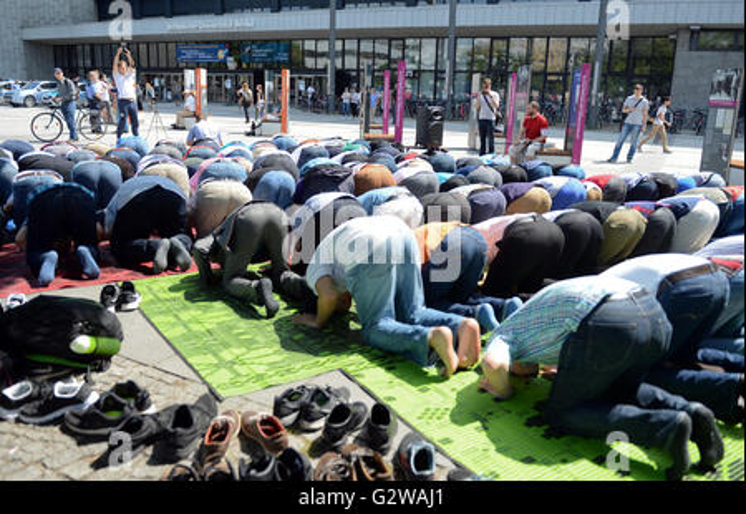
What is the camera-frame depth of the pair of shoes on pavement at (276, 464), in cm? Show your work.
Edges: (238, 464), (311, 464)
Actual size across the view ≈ 34.3 cm
Size in the image = 311 − 238 = 73 px
Focal length ≈ 580 px
Distance = focal length × actual size ÷ size in the image = 580 × 34.3 ÷ 73 = 272.5 cm
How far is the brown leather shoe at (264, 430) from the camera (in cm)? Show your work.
Edges: (241, 418), (289, 442)
Actual size across the view ≈ 28.9 cm
Size in the image = √((289 − 241)² + (442 − 418)²) = 54 px
Distance = focal length × actual size ÷ size in the image = 580 × 28.9 ÷ 54 = 310.4 cm
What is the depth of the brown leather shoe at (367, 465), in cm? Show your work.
Edges: (341, 449), (393, 478)
Actual size across the view ≈ 28.2 cm
Size in the image = √((393 − 341)² + (478 − 449)²) = 60 px
Distance = focal length × actual size ÷ size in the image = 580 × 28.2 ÷ 60 = 272.6 cm
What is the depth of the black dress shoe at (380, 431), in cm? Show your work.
Edges: (388, 407), (371, 449)
Actual size across the view ≈ 24.6 cm
Size in the image = √((388 − 371)² + (449 − 407)²) = 45 px
Distance = focal length × actual size ÷ size in the image = 580 × 24.6 ÷ 45 = 317.1 cm
